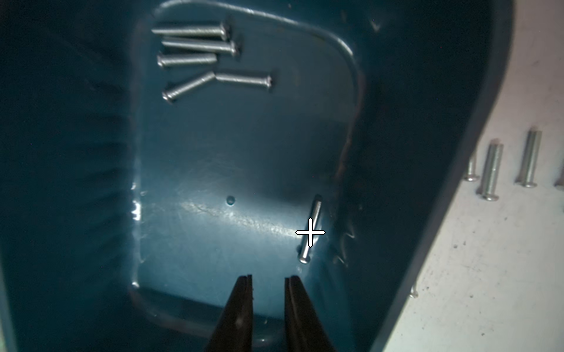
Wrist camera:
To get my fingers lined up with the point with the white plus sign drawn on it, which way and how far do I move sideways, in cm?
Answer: Right: 2.5 centimeters.
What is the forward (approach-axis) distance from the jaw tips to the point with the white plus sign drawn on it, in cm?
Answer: ~4.7 centimeters.
